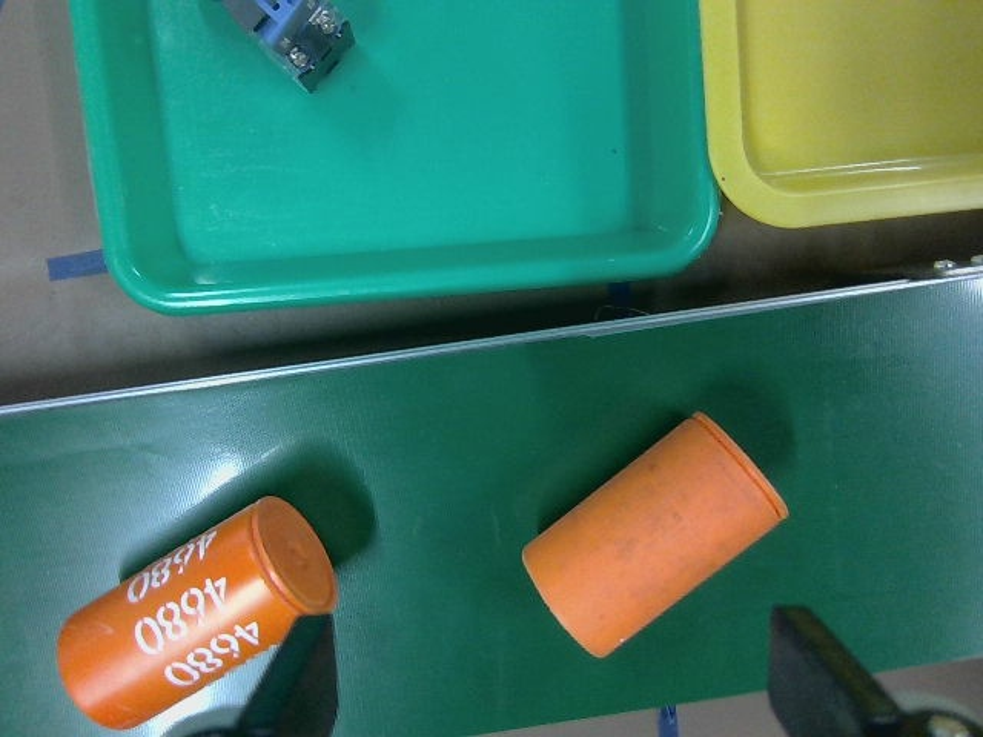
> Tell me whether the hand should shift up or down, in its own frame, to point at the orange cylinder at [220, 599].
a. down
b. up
a. down
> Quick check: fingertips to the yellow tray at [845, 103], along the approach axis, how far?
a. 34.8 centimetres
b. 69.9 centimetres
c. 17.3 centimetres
c. 17.3 centimetres
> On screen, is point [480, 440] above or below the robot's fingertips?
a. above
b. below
a. above
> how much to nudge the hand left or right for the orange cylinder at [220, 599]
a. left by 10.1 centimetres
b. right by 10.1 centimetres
a. left by 10.1 centimetres
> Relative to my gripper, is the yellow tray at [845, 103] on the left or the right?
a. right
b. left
a. right
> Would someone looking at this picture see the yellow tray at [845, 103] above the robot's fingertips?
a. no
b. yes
b. yes
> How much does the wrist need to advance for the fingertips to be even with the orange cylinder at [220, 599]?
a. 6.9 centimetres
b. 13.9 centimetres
a. 6.9 centimetres
